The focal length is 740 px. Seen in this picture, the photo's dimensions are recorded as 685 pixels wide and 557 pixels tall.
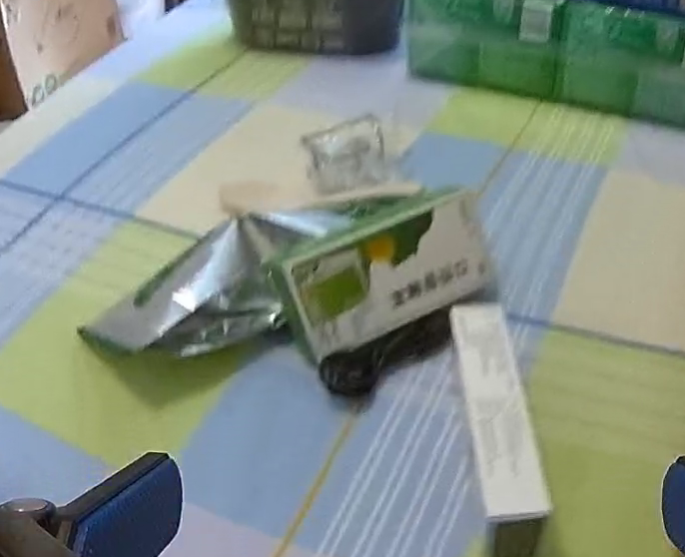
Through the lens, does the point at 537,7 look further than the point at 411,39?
No

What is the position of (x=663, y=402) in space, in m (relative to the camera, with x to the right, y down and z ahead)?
(0.165, 0.065, 0.359)

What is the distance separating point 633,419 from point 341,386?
14.9 cm

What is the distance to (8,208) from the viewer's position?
0.531 metres

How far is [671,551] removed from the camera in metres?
0.294

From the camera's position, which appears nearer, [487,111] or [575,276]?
[575,276]

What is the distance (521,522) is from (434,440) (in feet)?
0.272

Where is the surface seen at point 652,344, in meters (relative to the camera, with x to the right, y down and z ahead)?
(0.171, 0.037, 0.390)

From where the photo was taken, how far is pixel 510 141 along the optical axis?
1.816ft

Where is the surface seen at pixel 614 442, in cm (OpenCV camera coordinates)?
(13.2, 8.1, 34.4)

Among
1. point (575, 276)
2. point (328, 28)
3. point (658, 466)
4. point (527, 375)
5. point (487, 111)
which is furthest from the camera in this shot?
point (328, 28)

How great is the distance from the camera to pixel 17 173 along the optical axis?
1.866ft

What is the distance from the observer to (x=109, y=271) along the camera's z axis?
469 mm

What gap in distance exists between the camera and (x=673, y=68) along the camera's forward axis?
0.523 meters

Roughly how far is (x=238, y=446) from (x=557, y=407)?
161mm

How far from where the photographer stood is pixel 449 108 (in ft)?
1.959

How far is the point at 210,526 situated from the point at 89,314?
0.568ft

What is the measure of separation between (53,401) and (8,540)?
335 millimetres

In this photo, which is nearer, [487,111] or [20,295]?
[20,295]

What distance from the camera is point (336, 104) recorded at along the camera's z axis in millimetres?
610

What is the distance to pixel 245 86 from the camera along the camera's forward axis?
644 mm

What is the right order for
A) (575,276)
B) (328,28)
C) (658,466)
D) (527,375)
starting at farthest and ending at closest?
1. (328,28)
2. (575,276)
3. (527,375)
4. (658,466)

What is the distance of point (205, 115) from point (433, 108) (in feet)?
0.624
